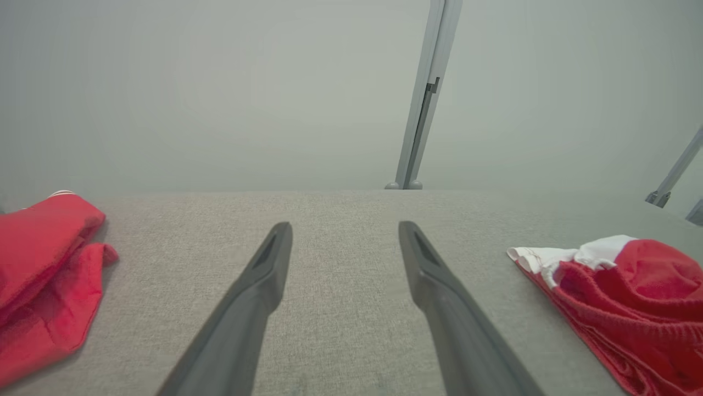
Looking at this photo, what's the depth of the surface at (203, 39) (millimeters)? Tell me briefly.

The surface at (203, 39) is at a depth of 491 mm.

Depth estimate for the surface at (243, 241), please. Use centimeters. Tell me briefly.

The distance between the lens and the surface at (243, 241) is 26.8 cm.

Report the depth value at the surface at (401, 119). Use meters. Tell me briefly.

The surface at (401, 119) sits 0.648 m from the camera.

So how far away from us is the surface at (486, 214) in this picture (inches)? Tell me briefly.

Looking through the camera, the surface at (486, 214) is about 14.5 in away.

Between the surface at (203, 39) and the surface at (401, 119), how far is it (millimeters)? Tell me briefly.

The 3D distance between the surface at (401, 119) and the surface at (203, 39) comes to 438 mm.

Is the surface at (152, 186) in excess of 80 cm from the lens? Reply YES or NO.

NO.

